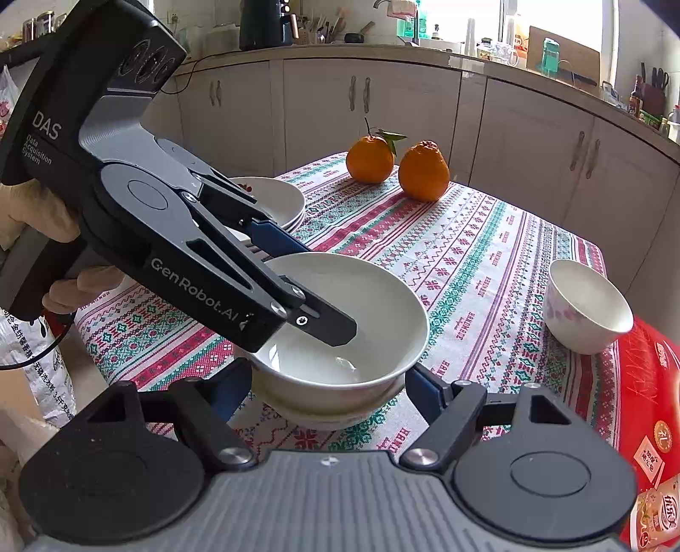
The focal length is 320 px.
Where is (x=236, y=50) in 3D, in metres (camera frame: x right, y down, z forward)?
(-0.471, -1.215, 1.200)

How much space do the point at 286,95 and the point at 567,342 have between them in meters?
1.37

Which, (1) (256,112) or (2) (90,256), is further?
(1) (256,112)

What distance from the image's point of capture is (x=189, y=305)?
3.73 inches

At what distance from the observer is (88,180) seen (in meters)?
0.08

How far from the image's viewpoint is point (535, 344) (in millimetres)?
248

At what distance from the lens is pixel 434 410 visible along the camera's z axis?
107 millimetres

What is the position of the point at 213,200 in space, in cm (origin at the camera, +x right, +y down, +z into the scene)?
(-6.6, -5.2, 16.8)

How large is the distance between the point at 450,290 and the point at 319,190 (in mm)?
270

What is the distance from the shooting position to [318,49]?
3.160 ft

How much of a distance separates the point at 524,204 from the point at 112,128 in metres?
1.16

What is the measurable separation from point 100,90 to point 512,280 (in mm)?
391

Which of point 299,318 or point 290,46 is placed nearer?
point 299,318

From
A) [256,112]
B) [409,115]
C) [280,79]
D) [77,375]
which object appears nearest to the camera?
[77,375]

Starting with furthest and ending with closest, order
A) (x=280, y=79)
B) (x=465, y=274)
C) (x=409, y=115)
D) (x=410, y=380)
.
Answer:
(x=280, y=79)
(x=409, y=115)
(x=465, y=274)
(x=410, y=380)

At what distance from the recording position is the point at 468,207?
18.31 inches

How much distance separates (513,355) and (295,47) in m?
1.33

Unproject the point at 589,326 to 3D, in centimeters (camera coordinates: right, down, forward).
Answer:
(22.1, 2.9, 20.1)

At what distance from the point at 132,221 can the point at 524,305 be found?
34.2 centimetres

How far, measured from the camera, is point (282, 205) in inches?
14.97

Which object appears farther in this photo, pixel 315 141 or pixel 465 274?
pixel 315 141

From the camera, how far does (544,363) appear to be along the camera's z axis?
233mm

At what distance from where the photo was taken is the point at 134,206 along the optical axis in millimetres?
82
